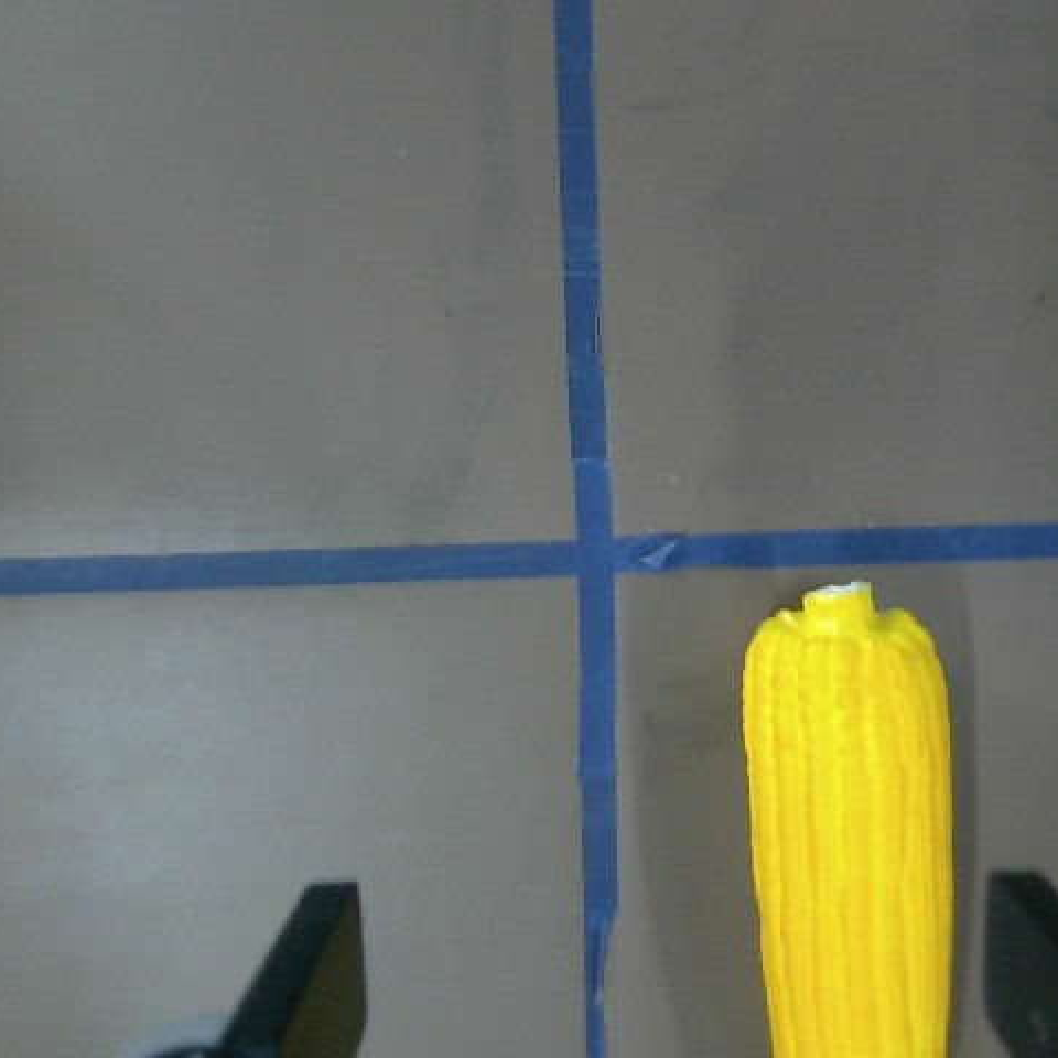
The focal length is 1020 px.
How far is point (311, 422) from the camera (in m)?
0.275
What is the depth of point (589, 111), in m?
0.268
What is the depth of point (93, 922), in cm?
28.8
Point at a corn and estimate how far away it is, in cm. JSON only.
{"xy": [843, 677], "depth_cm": 24.2}
